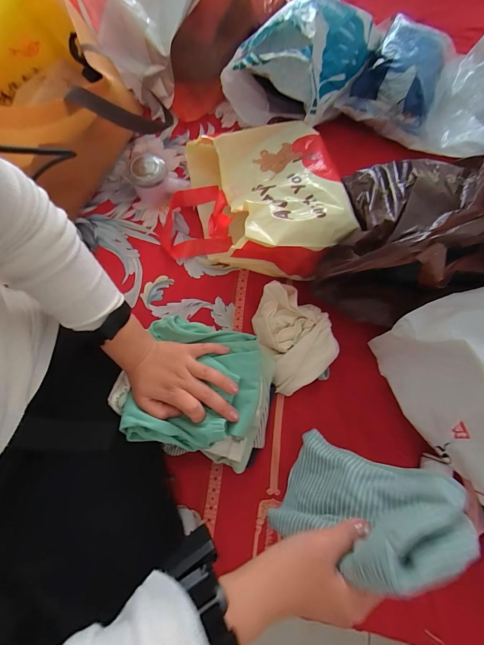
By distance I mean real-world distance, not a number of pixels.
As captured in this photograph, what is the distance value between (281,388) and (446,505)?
0.24 meters

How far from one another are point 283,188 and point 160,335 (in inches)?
12.69

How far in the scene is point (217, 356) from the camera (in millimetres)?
435

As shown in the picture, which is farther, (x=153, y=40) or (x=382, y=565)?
(x=153, y=40)

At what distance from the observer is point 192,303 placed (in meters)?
0.54

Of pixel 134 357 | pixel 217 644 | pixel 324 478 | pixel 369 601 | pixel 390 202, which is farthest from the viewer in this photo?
pixel 390 202

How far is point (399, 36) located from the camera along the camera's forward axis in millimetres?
509

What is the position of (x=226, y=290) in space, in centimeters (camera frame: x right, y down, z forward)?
(-2.9, -6.6, 54.9)

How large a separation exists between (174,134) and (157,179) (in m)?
0.18

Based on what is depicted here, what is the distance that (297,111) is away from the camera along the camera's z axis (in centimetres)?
58.8

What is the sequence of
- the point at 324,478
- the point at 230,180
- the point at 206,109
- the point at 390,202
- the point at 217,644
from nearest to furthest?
the point at 217,644
the point at 324,478
the point at 390,202
the point at 230,180
the point at 206,109

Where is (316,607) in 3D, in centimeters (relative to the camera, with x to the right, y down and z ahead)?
(6.5, 24.0, 28.1)

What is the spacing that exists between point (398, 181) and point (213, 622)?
1.998 ft

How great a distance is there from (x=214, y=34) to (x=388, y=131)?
0.45 meters

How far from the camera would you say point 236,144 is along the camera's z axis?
0.50 m

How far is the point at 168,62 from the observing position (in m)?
0.53

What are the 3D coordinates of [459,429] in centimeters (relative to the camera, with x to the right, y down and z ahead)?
(29.1, 13.9, 40.4)

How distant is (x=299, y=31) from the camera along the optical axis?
1.502 ft

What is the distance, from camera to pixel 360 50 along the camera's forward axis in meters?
0.51

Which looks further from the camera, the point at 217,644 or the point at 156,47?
the point at 156,47

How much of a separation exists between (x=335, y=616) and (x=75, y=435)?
0.32 metres

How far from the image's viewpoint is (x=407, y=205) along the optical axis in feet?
1.43

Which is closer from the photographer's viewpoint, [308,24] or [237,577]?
[237,577]
